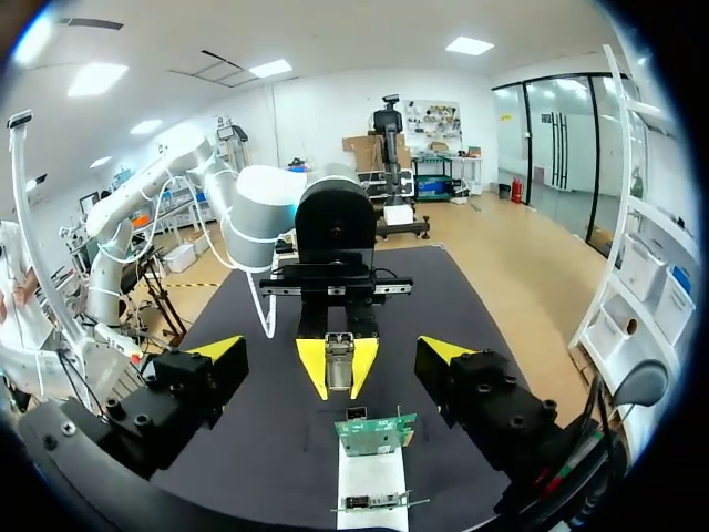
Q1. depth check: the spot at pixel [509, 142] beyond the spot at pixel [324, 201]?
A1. yes

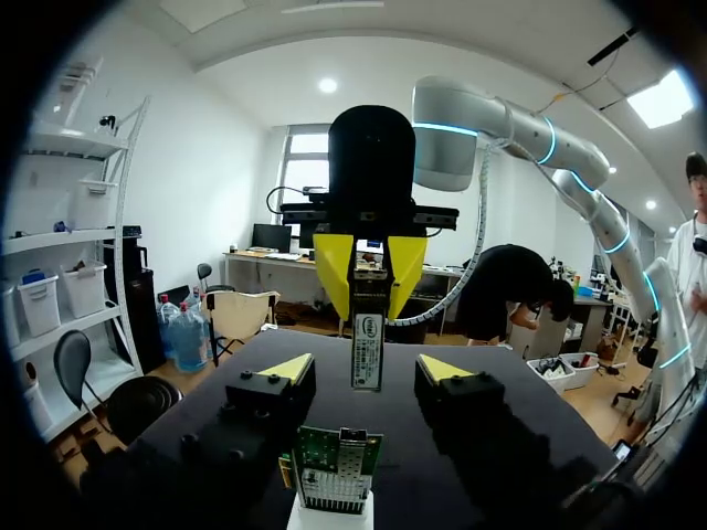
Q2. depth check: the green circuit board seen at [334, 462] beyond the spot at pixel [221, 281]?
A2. no

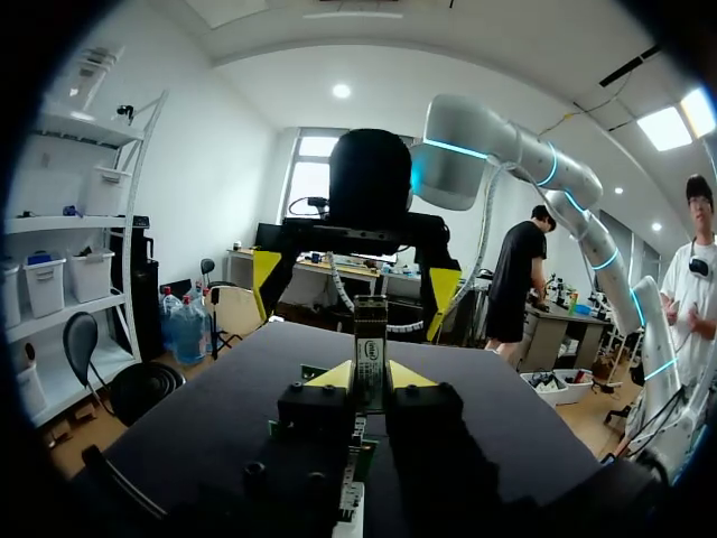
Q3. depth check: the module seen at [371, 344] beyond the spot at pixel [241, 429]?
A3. no

